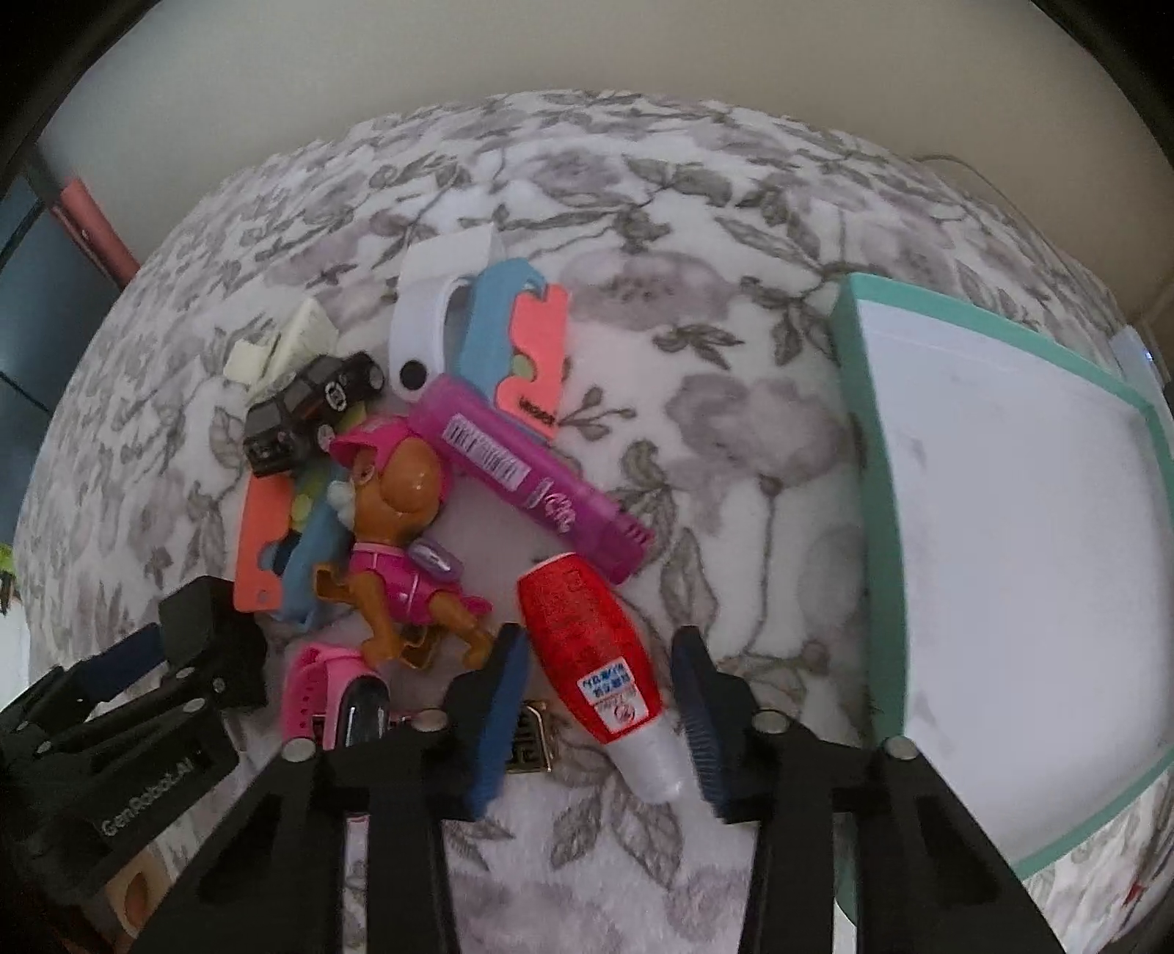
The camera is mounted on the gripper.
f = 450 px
**Question:** Suppose the image is rotated so its left edge becomes the top edge. Would the black toy car be below or above the red glue bottle seen at column 593, row 657?
**Answer:** Above

**Question:** If paper is unrolled rightward across the image from beyond both, which of the red glue bottle seen at column 593, row 657 or the black toy car vanishes under it first?
**Answer:** The black toy car

